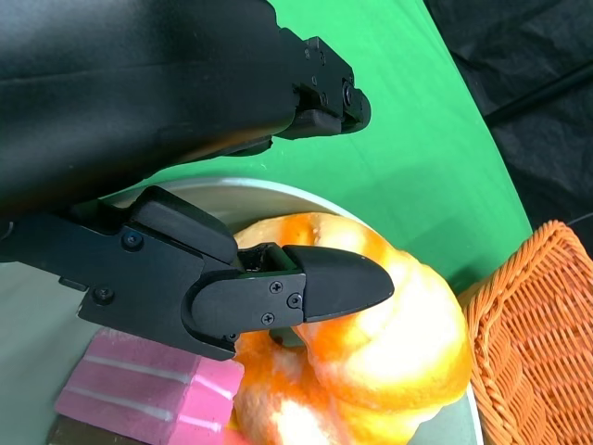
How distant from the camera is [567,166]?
2.186 feet

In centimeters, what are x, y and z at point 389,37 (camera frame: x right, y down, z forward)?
(9.0, -19.0, 36.8)

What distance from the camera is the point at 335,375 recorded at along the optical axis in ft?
0.417

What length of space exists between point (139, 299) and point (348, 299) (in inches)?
2.60

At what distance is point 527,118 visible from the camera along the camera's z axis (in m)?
0.690

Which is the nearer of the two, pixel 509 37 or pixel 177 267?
pixel 177 267

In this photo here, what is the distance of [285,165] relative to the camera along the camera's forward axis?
25.7cm

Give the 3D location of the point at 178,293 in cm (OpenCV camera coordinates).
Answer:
(-3.3, 1.9, 9.8)

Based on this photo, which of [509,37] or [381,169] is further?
[509,37]

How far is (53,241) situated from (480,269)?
0.352 meters

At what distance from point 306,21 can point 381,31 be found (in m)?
0.095

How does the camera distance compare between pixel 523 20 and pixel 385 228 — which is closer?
pixel 385 228

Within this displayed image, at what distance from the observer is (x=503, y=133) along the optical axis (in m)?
0.729

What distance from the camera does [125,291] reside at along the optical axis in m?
0.092

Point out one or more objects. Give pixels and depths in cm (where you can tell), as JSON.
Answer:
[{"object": "bread", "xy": [397, 344], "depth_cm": 12.9}, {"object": "cake", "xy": [140, 388]}]

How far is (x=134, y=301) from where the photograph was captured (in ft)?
0.306

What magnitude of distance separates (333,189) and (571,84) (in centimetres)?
59.6

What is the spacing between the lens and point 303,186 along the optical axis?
0.854 ft
